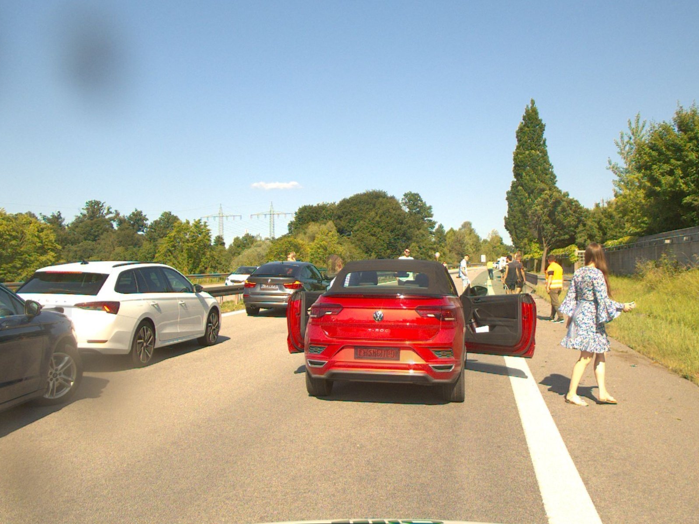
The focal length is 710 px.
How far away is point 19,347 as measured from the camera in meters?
6.56

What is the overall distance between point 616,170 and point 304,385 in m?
38.1

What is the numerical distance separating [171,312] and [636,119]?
3729 centimetres

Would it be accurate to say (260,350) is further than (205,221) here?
No

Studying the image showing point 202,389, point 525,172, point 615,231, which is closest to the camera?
point 202,389

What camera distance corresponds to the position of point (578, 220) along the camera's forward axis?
5207cm

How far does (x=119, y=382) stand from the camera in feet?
28.8

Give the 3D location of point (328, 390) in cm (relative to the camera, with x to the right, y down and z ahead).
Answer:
(-24, 137, 793)

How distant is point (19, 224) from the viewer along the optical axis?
46359 millimetres

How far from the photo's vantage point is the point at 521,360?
10.9m

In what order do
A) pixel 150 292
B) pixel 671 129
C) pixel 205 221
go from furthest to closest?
pixel 205 221 > pixel 671 129 > pixel 150 292

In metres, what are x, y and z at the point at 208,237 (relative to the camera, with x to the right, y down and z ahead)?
(-15.12, -2.47, 75.58)

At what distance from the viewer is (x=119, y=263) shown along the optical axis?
10.2 metres

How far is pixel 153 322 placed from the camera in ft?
34.3

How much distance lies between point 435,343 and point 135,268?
5190 millimetres

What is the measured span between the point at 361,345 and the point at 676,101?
2636cm

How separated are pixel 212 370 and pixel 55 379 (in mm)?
2847

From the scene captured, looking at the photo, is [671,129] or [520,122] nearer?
[671,129]

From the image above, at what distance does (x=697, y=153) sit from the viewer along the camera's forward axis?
2809 cm

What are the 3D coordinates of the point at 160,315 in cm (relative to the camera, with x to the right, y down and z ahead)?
(-283, 76, 1059)

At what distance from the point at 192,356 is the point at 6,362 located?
4998 millimetres

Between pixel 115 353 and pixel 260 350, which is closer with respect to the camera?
pixel 115 353

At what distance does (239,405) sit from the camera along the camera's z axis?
7462mm
